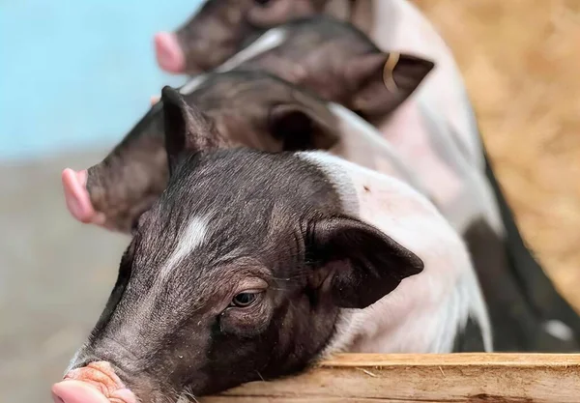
(1) Estimate the distance between the camera and the yellow ear tag seen at [390, 71].
Solution: 1.32 m.
